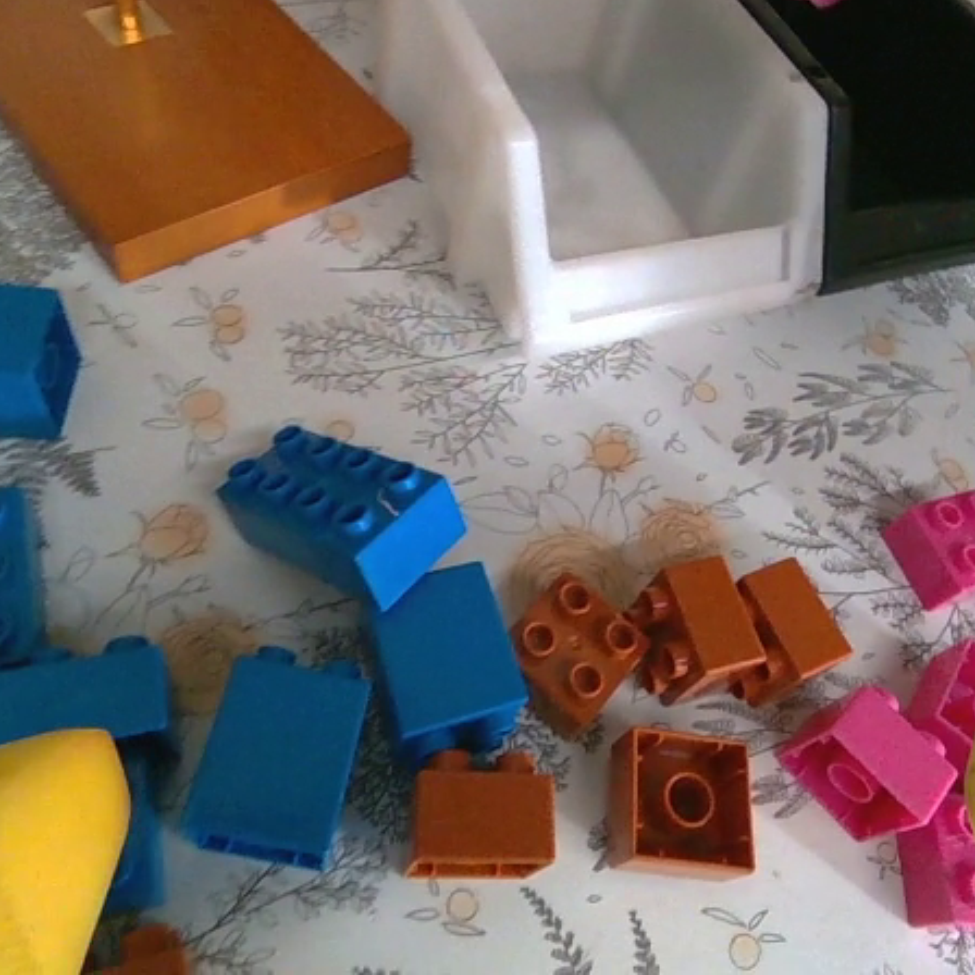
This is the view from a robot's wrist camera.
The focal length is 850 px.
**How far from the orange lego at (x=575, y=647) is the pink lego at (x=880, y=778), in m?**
0.083 m

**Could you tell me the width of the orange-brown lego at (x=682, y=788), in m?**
0.035 m

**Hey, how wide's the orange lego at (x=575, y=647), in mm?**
30 mm

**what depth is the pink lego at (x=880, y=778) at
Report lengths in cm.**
21.3 cm

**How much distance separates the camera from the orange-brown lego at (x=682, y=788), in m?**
0.215 m

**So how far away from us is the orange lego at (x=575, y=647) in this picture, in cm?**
22.7 cm

